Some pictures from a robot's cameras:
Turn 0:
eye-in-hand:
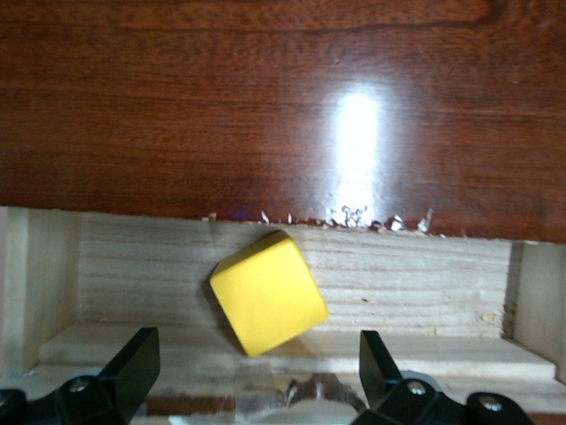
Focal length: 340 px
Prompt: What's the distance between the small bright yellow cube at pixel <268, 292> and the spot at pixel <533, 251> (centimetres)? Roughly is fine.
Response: 19 cm

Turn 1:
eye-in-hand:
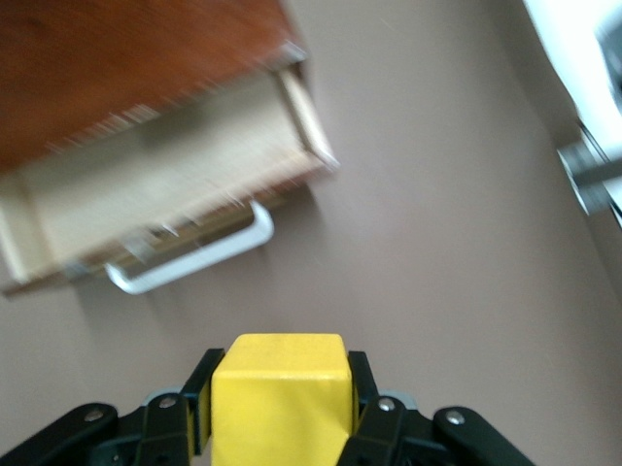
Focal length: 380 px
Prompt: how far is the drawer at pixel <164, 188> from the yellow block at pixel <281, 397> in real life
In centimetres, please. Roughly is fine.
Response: 33 cm

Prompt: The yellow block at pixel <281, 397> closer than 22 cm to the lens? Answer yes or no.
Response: yes

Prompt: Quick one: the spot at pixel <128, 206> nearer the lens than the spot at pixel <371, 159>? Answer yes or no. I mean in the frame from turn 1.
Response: yes

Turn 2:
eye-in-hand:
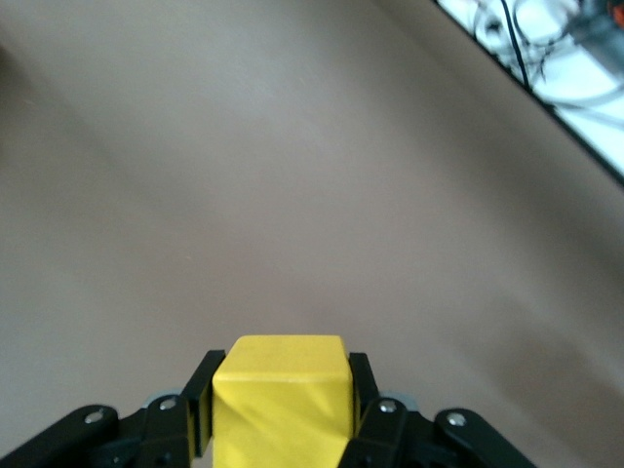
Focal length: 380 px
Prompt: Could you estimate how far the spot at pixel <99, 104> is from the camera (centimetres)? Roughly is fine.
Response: 46 cm

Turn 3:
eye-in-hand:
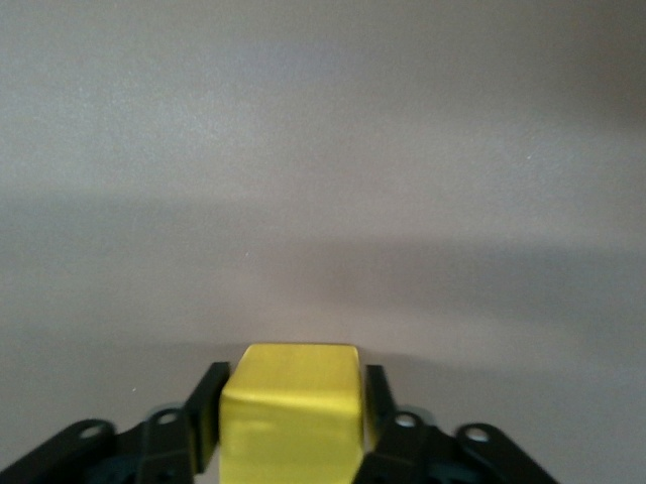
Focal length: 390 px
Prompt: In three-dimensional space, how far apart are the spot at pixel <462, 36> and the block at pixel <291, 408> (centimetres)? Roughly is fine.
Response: 16 cm

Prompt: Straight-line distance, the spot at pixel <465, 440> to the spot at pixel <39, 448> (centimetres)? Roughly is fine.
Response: 11 cm

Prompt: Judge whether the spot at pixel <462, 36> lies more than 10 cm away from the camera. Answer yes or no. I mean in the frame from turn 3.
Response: yes

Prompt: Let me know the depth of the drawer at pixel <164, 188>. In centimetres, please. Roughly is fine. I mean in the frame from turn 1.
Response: 40 cm

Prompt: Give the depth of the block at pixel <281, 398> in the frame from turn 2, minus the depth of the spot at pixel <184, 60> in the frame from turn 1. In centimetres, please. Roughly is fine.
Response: -19 cm

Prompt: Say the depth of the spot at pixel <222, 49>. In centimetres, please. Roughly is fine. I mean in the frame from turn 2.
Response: 44 cm

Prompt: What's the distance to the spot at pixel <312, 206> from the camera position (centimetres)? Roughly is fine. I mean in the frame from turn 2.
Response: 45 cm

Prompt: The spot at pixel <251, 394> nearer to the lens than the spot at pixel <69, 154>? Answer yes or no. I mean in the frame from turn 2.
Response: yes

